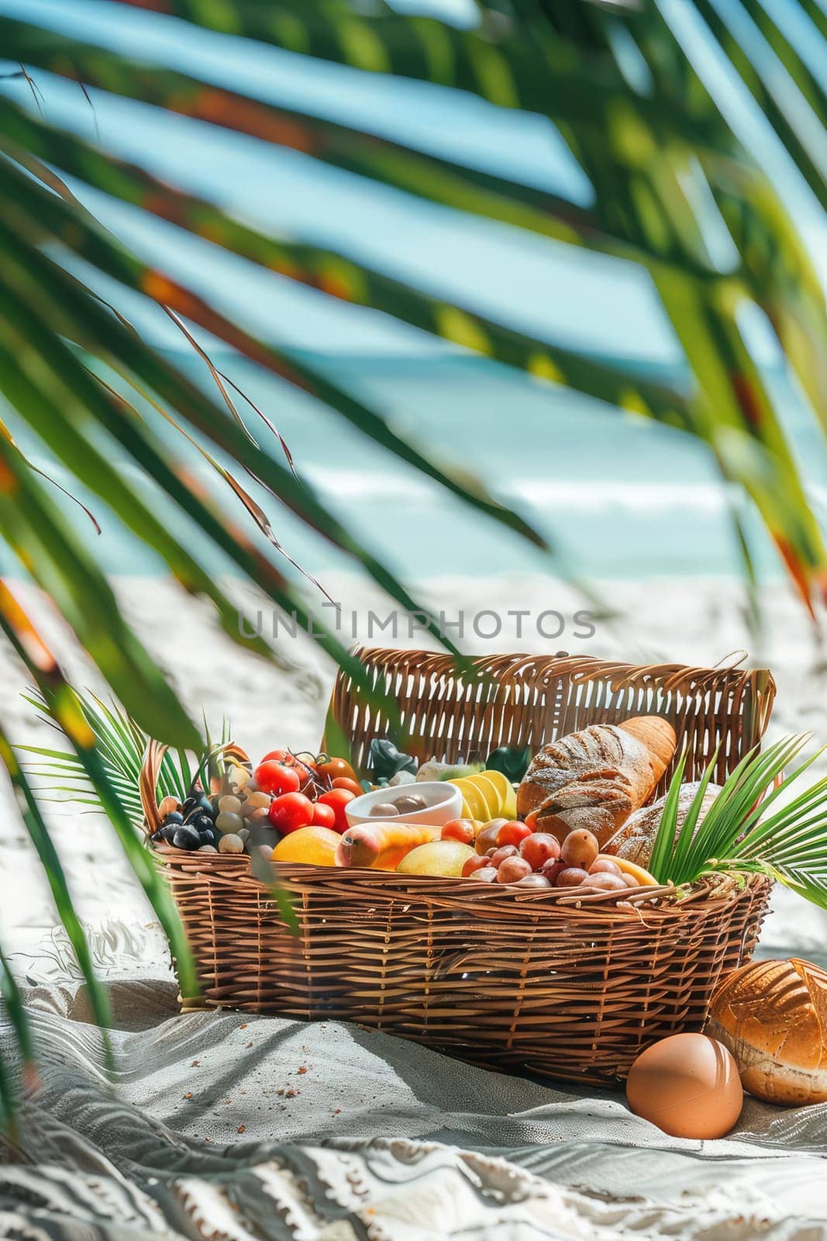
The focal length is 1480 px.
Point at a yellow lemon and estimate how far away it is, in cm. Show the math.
Pixel: (436, 859)
Opposite edges: (397, 866), (473, 853)
Span in pixels = sqrt((473 - 397)^2 + (866 - 853)^2) = 77 px
Actual span: about 5.0 cm
Depth = focal length * actual span / span in pixels = 1480 * 5.0 / 77 = 96.1 cm
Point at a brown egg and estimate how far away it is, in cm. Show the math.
Pixel: (686, 1086)
Opposite edges: (632, 1069), (742, 1104)
Span in pixels = sqrt((742 - 632)^2 + (1104 - 1069)^2) = 115 px
Actual span: about 6.8 cm
Depth = focal length * actual span / span in pixels = 1480 * 6.8 / 115 = 87.5 cm
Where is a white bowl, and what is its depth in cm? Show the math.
Pixel: (428, 789)
Opposite edges: (345, 808), (461, 800)
Span in pixels = sqrt((461 - 345)^2 + (808 - 800)^2) = 116 px
Actual span: about 8.5 cm
Depth = focal length * actual span / span in pixels = 1480 * 8.5 / 116 = 108.4 cm
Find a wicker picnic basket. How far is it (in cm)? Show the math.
Pixel: (470, 928)
Opposite edges: (198, 963), (758, 740)
Span in pixels = sqrt((758 - 198)^2 + (963 - 740)^2) = 603 px
Actual span: about 36.9 cm
Depth = focal length * actual span / span in pixels = 1480 * 36.9 / 603 = 90.6 cm
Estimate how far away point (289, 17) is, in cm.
40.7
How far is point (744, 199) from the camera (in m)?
0.406
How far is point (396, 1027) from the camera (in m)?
0.916
